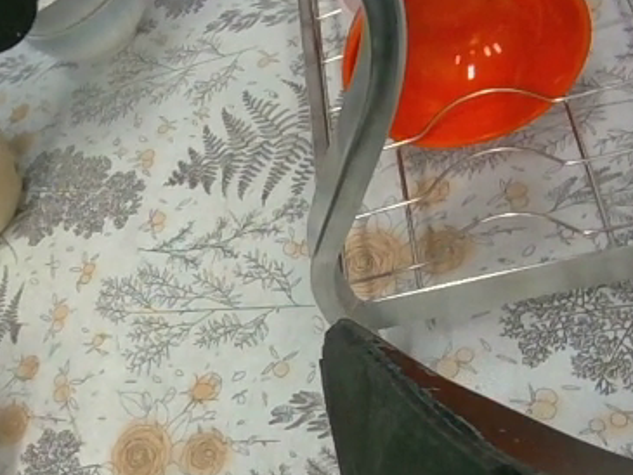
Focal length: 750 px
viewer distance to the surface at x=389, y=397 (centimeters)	10.9
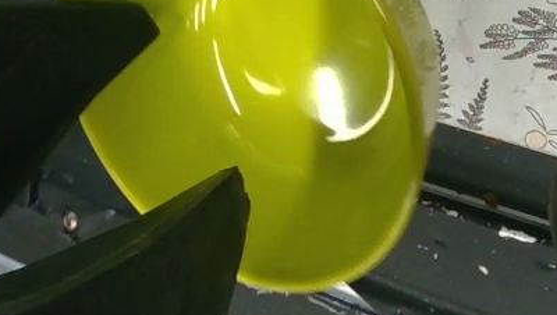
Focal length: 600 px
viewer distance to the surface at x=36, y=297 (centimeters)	8.1
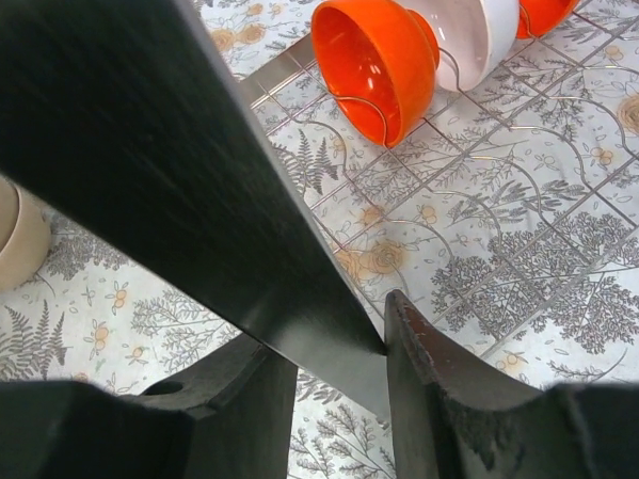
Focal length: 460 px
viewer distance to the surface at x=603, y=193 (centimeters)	34.2
